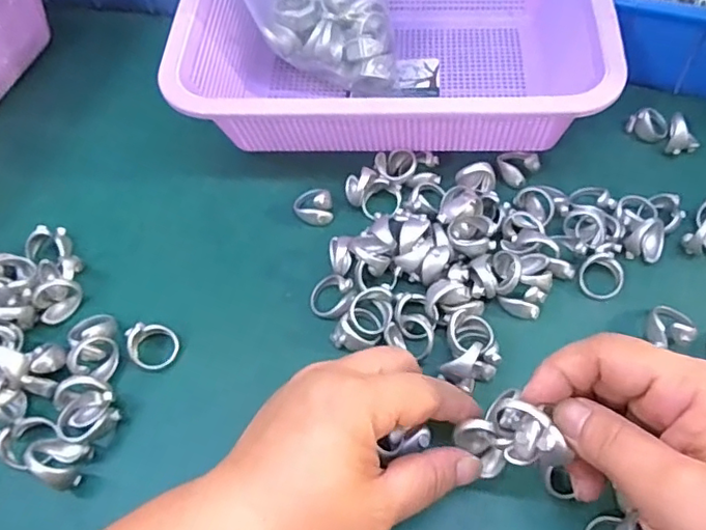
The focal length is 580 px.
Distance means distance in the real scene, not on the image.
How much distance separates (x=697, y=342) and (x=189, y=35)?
34.6 centimetres

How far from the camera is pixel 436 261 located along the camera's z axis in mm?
321

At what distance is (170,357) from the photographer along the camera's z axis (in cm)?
33.2

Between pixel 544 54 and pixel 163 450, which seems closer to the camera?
pixel 163 450

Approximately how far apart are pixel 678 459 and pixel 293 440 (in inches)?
5.42

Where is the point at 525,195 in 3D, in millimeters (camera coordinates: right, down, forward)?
(106, -43, 347)

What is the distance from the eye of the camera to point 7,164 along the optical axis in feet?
1.35

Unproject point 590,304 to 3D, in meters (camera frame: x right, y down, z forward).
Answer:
(0.135, 0.022, 0.321)

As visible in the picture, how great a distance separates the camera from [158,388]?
326 millimetres

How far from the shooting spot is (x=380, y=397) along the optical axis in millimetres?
234

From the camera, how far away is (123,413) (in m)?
0.32

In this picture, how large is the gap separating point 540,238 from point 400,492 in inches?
6.38

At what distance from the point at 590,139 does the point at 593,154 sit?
0.039 ft

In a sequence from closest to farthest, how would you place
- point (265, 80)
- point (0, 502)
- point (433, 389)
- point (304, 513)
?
point (304, 513), point (433, 389), point (0, 502), point (265, 80)

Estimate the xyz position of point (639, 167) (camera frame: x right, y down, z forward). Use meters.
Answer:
(0.189, -0.064, 0.365)

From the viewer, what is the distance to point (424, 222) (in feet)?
1.07

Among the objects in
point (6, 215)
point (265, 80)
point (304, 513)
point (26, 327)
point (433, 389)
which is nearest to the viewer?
point (304, 513)

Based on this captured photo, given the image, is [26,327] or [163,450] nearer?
[163,450]

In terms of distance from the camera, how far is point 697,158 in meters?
0.36

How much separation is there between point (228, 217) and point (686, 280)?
0.28 metres

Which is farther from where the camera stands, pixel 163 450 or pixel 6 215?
pixel 6 215

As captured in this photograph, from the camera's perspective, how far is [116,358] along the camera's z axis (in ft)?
1.09

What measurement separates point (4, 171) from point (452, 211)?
0.989 feet
